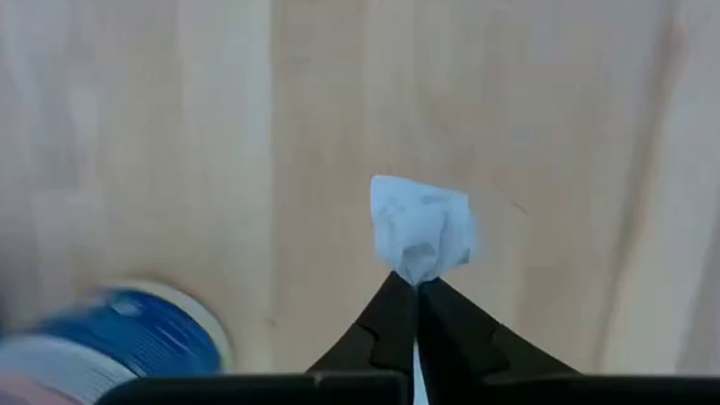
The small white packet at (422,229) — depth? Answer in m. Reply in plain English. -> Maybe 0.100 meters.
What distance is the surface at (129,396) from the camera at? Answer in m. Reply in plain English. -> About 0.035 meters.
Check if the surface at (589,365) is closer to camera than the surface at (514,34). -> no
